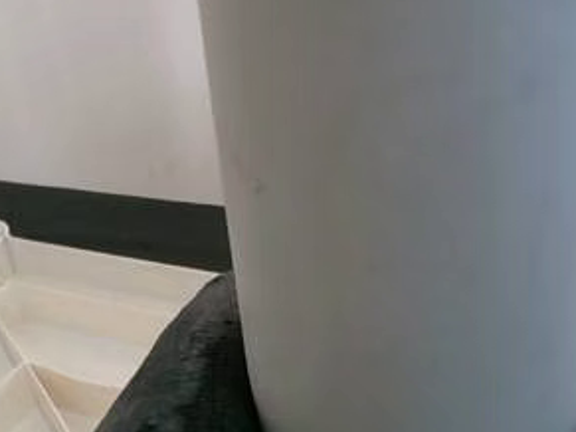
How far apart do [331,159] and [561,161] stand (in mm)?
16

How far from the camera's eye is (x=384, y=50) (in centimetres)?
5.3

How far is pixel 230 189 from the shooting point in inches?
2.50

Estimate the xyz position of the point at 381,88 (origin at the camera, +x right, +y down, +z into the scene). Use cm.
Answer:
(0.6, -0.8, 5.4)

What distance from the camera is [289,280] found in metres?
0.061

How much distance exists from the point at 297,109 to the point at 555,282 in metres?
0.023

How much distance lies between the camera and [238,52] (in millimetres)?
59

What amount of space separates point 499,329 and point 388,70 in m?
0.020

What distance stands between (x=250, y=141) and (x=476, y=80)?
0.055ft

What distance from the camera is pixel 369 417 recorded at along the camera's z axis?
2.43 inches

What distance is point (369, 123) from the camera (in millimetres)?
54

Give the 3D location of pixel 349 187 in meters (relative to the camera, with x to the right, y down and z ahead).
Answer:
(0.004, -0.002, 0.056)

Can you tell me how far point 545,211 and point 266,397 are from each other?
0.092 ft

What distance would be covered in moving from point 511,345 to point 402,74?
2.1 cm

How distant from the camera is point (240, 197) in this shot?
0.062 m

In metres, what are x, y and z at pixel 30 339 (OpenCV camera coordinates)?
(-0.171, 0.083, 0.555)

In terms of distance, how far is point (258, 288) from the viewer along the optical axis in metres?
0.064

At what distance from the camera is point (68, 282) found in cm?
61.3
